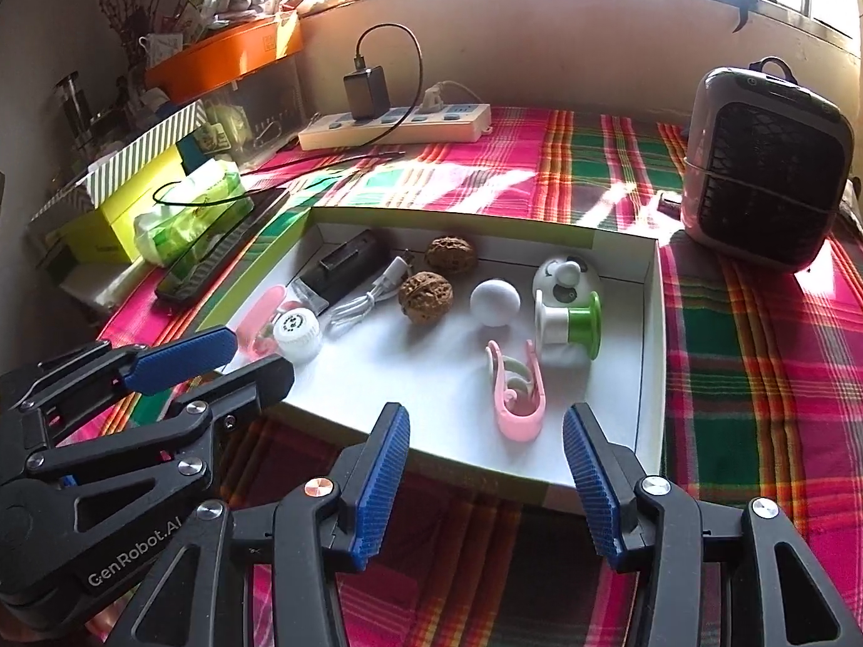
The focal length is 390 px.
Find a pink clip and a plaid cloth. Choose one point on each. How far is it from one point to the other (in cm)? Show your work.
Pink clip: at (518, 391), depth ≈ 16.6 cm
Plaid cloth: at (803, 393), depth ≈ 15.8 cm
Offset across the image ≈ 16.6 cm
Depth offset = 16.6 − 15.8 = 0.8 cm
Straight-line distance = √(offset across the image² + depth offset²) = √(16.6² + 0.8²) = 16.6 cm
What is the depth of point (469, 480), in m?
0.135
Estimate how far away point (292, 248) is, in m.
0.249
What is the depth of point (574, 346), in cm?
19.5
